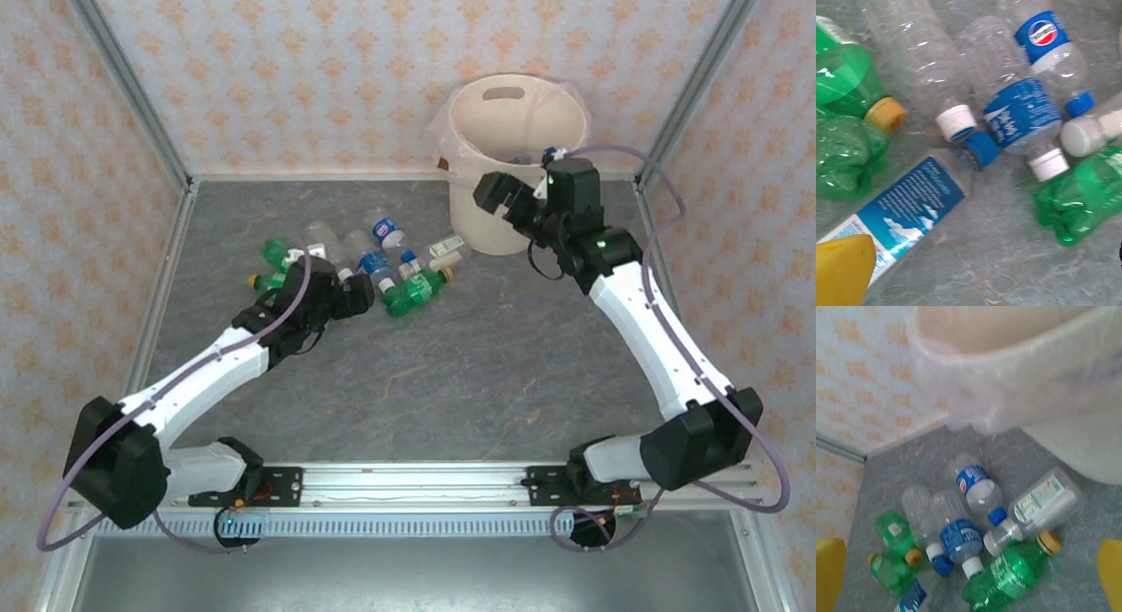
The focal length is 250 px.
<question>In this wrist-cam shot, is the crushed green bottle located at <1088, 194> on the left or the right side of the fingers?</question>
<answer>right</answer>
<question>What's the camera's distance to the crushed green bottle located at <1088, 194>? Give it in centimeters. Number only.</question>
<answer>21.5</answer>
